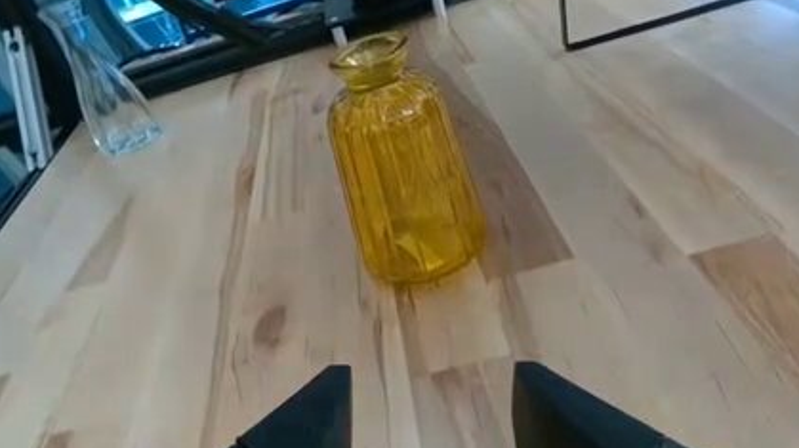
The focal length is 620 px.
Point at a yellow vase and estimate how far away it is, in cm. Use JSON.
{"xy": [409, 187], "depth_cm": 27.8}
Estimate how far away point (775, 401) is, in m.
0.210
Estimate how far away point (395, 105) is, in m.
0.263
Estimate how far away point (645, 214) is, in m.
0.306
